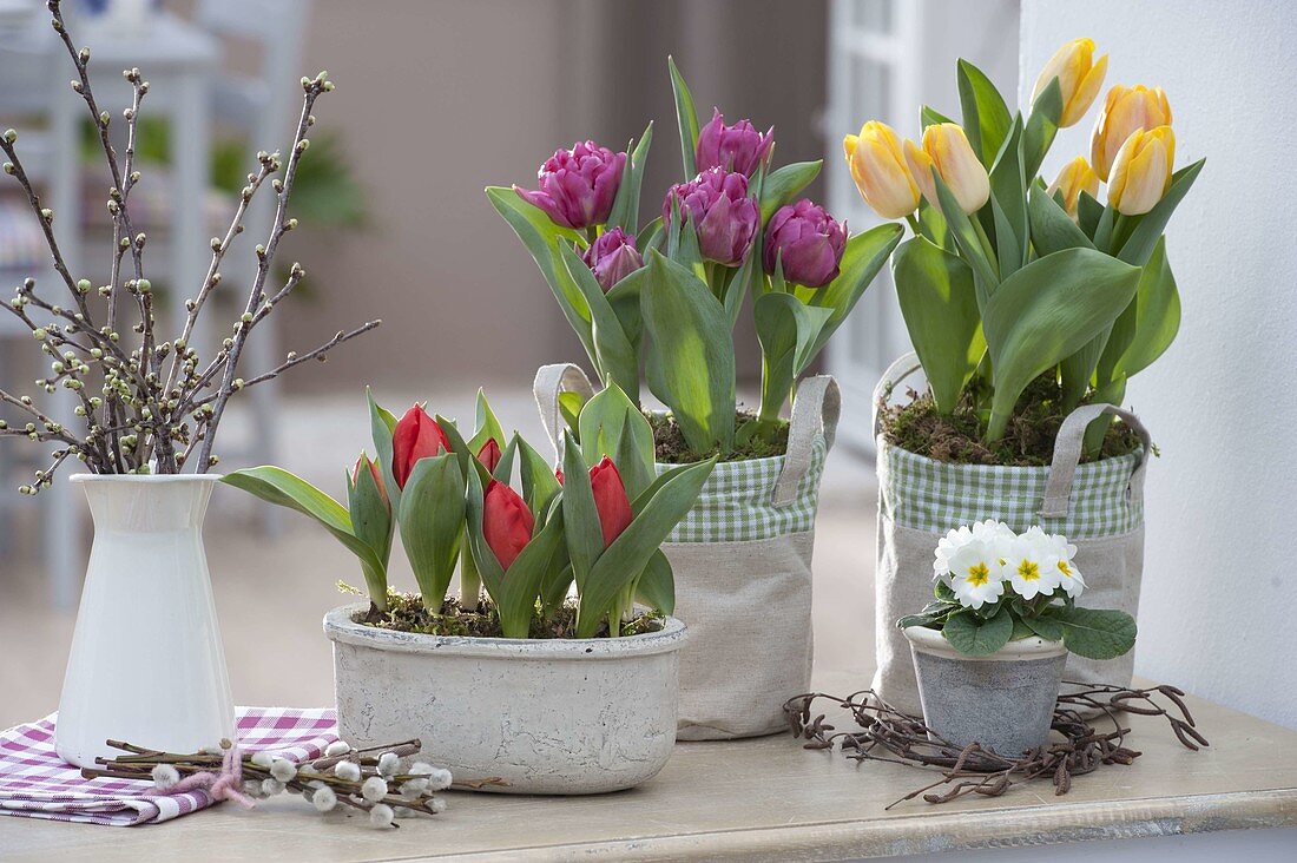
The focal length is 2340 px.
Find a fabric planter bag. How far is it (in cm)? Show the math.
Position in the image: (741, 570)
Opposite edges: (754, 736), (798, 386)
Apparent size = sqrt((798 - 754)^2 + (736 - 386)^2) = 353 px
Actual size ≈ 23.5 cm
Depth = focal length * actual size / apparent size = 2340 * 23.5 / 353 = 155.8 cm
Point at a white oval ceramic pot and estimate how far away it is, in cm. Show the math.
Position in the image: (514, 704)
Opposite edges: (335, 683), (675, 722)
Apparent size = sqrt((675 - 335)^2 + (722 - 683)^2) = 342 px
Actual size ≈ 20.6 cm
Depth = focal length * actual size / apparent size = 2340 * 20.6 / 342 = 140.9 cm
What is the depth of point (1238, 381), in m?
1.678
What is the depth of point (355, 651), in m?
1.429
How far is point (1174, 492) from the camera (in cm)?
176.7
